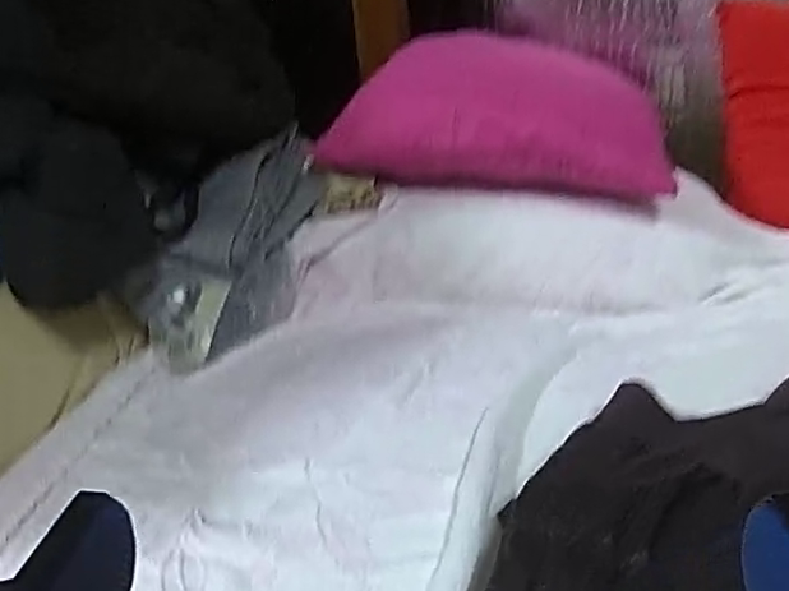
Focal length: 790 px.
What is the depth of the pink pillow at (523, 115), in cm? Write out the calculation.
True size ≈ 35.4 cm
Endpoints: (349, 100), (661, 127)
Size in pixels = √((661 − 349)² + (127 − 100)²) = 313 px
Distance = focal length × true size ÷ size in pixels = 790 × 35.4 ÷ 313 = 89.3 cm
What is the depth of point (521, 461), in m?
0.566
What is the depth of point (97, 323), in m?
0.746
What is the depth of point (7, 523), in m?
0.541
